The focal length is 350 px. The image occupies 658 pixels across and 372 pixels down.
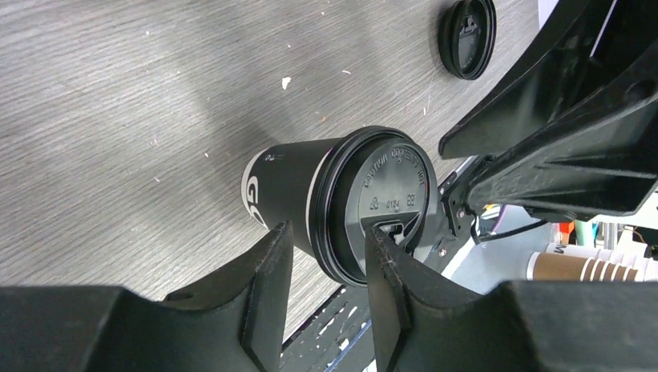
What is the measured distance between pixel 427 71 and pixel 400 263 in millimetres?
333

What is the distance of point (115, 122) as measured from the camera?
196 mm

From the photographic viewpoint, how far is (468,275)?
0.507 metres

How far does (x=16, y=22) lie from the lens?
0.542 ft

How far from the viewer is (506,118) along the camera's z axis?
19.3 cm

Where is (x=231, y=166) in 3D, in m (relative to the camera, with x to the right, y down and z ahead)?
(-0.069, -0.014, 0.245)

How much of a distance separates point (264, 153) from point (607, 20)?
0.205m

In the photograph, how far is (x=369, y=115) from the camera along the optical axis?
33.0cm

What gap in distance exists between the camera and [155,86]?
0.207 metres

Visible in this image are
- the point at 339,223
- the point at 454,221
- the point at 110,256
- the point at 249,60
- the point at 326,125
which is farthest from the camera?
the point at 454,221

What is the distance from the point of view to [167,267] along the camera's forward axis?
22.5 cm

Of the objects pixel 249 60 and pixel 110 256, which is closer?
pixel 110 256

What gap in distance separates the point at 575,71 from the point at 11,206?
11.61 inches

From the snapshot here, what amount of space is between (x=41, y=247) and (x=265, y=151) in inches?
5.37

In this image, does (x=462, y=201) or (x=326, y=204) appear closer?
(x=326, y=204)

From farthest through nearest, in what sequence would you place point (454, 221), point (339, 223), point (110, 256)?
point (454, 221) > point (110, 256) > point (339, 223)

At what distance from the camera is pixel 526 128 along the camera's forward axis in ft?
0.650

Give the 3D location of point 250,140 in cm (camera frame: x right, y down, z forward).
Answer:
(-5.7, -3.3, 25.2)

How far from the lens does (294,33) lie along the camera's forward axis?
26.5 cm

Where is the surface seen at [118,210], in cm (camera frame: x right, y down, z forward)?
(-12.3, 1.4, 20.2)

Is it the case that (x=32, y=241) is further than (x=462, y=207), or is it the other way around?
(x=462, y=207)

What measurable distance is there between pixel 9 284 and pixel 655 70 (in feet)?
1.018

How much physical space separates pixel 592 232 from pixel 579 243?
3.6 centimetres
